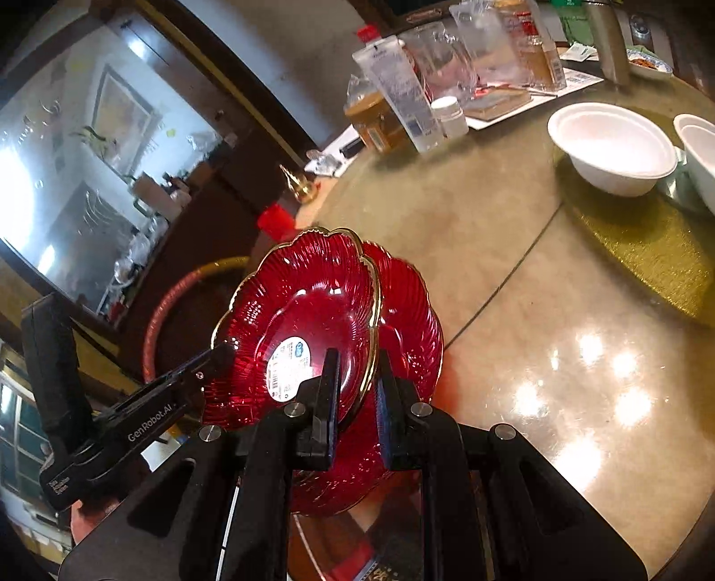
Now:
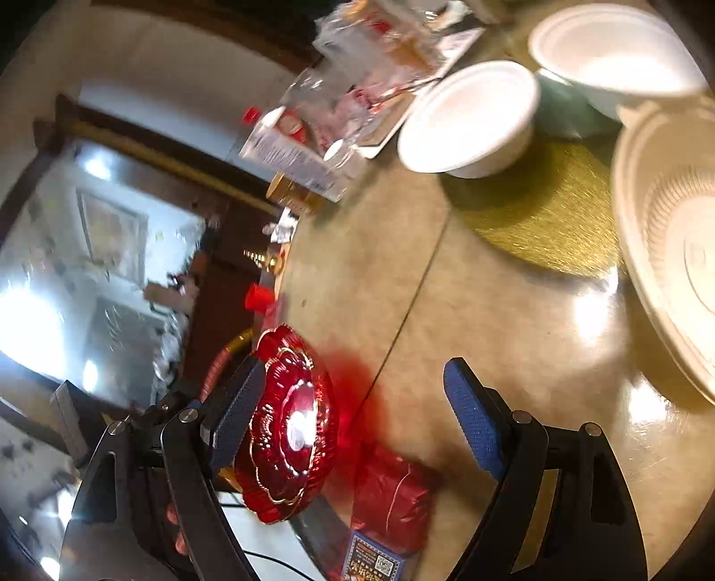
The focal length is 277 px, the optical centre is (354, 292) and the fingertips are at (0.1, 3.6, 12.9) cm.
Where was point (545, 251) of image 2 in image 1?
[654, 278]
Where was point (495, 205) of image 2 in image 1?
[606, 220]
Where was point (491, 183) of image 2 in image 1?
[602, 201]
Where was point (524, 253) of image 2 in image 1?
[638, 272]
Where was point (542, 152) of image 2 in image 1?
[652, 202]
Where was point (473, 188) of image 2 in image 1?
[585, 197]
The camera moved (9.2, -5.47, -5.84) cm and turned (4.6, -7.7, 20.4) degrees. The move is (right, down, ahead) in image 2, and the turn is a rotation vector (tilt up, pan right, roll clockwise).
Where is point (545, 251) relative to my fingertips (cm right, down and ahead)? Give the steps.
Match in image 1: (654, 278)
Lens distortion: too large to triangulate
Depth by eye ≈ 14.2 cm
Right of the camera ≈ 12.1 cm
Down from the camera ≈ -2.5 cm
Offset = (right, down, depth) - fingertips = (12.1, -2.5, 14.2) - (0.1, 3.6, 12.9) = (12.0, -6.1, 1.3) cm
Between the fingers? no
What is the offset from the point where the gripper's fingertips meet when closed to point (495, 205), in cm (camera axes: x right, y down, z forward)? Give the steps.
Match in image 1: (606, 220)
Lens distortion: too large to triangulate
Depth by eye ≈ 18.2 cm
Right of the camera ≈ 10.7 cm
Down from the camera ≈ -6.6 cm
Offset = (right, down, depth) - fingertips = (10.7, -6.6, 18.2) - (0.1, 3.6, 12.9) = (10.6, -10.2, 5.3) cm
Between the fingers? no
